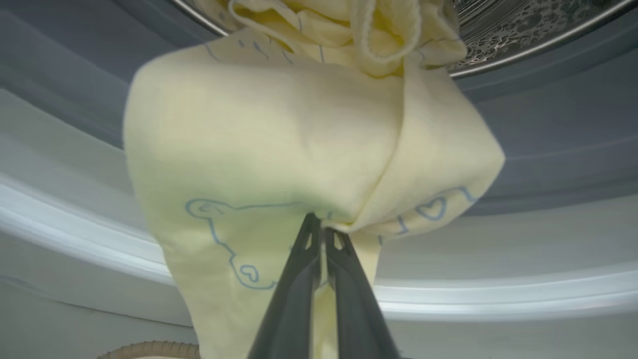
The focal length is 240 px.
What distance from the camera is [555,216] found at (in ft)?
0.403

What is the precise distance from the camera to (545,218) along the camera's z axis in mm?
125

